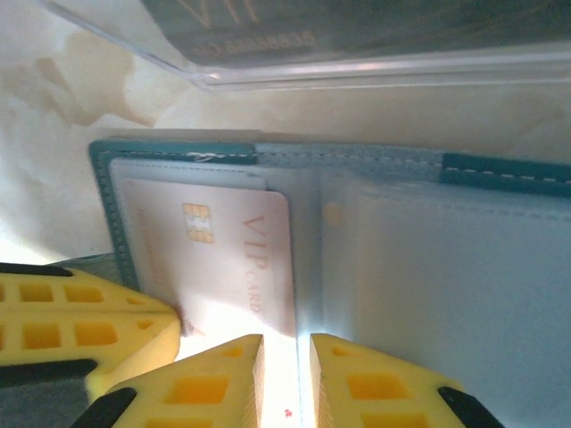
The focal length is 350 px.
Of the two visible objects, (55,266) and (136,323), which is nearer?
(136,323)

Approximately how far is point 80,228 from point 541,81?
5.66 inches

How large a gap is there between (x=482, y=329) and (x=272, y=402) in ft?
0.227

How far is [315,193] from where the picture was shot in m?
0.083

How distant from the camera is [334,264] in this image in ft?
0.288

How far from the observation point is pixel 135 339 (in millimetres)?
94

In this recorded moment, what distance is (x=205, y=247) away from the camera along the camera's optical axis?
99mm

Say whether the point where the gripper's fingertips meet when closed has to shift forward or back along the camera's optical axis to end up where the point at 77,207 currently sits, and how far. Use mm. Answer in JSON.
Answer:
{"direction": "forward", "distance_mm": 34}

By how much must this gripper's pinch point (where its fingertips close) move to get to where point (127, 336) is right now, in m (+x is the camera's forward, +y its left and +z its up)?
(0.000, 0.043, 0.003)

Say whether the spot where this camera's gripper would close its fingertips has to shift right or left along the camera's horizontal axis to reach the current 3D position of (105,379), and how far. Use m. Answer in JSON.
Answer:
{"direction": "left", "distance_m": 0.042}

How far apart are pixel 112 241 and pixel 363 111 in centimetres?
9.1

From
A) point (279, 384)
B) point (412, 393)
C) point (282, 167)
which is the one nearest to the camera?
point (412, 393)

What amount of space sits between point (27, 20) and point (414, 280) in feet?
0.425

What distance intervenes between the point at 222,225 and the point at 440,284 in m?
0.055

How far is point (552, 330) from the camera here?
71 millimetres

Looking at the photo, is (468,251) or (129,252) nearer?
(468,251)

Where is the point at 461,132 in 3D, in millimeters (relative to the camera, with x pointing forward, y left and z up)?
(68, -35, 17)

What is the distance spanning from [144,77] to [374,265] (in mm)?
77

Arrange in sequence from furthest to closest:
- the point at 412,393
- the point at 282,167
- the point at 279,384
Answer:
the point at 279,384, the point at 282,167, the point at 412,393

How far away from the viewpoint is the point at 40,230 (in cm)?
14.3

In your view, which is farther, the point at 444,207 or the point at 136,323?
the point at 136,323

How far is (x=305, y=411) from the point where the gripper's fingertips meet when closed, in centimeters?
3.1

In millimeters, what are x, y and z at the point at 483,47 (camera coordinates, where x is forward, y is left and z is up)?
(62, -35, 30)

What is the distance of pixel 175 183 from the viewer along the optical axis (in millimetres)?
95

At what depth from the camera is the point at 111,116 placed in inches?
4.07

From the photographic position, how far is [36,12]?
0.100m

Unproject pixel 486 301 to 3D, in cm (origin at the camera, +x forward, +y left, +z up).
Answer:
(7.5, -4.3, -1.8)
